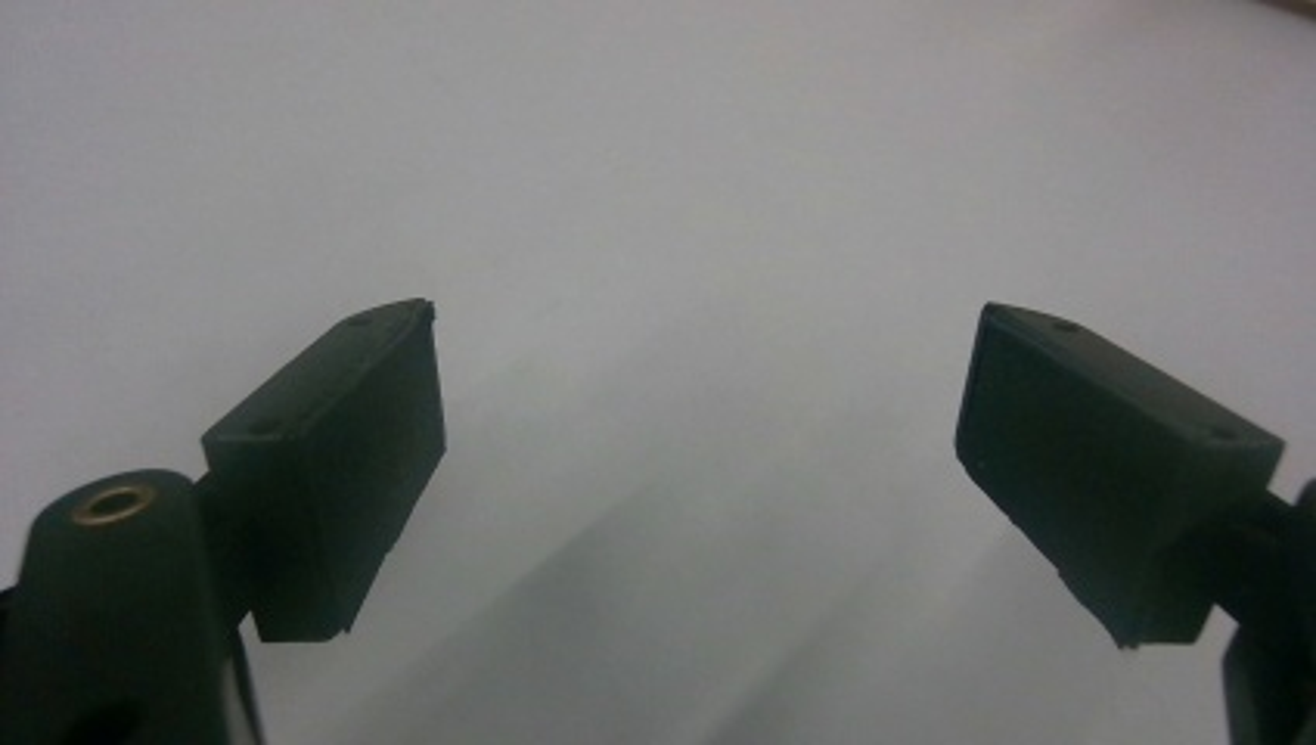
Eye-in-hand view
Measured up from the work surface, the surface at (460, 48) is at 0 millimeters.
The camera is 115 millimeters above the work surface.
